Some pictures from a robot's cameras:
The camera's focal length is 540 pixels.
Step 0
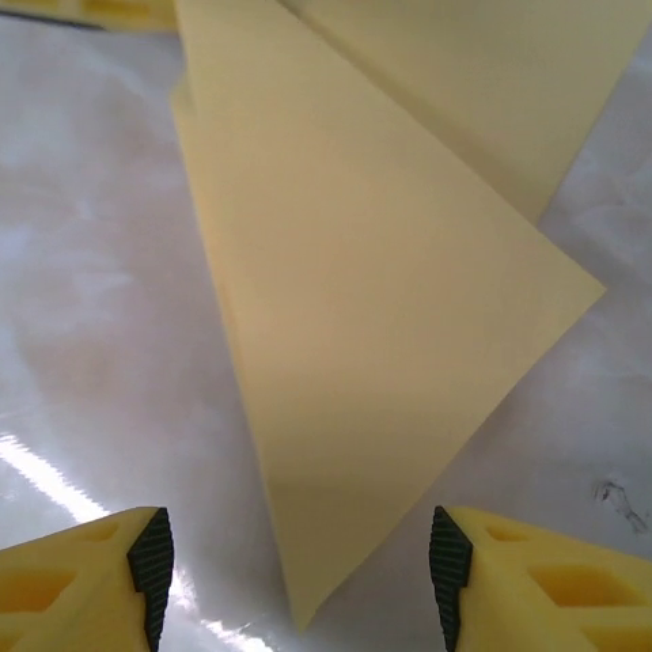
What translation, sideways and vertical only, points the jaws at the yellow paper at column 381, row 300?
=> Go 19 millimetres to the right and 25 millimetres up.
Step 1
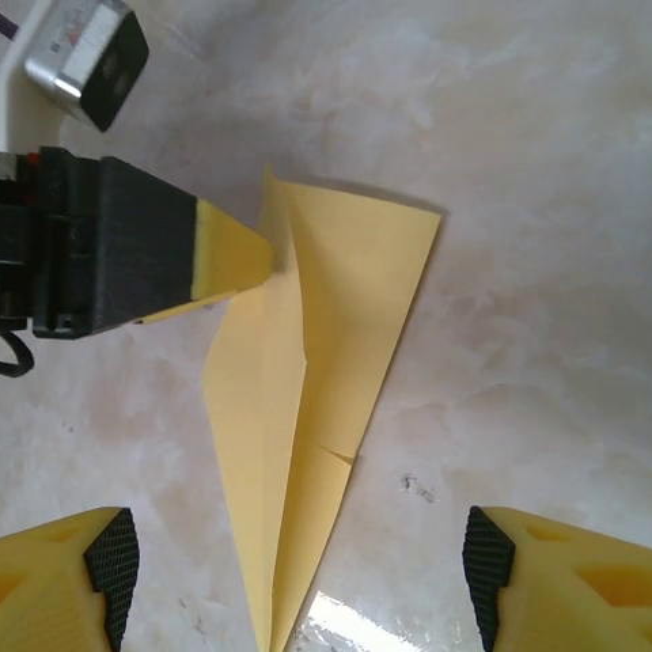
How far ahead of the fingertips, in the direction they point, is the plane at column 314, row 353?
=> Looks like 132 millimetres.
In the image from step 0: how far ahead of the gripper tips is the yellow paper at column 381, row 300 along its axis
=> I'd say 47 millimetres.
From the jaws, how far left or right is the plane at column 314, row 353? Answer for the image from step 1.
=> Approximately 6 millimetres to the right.
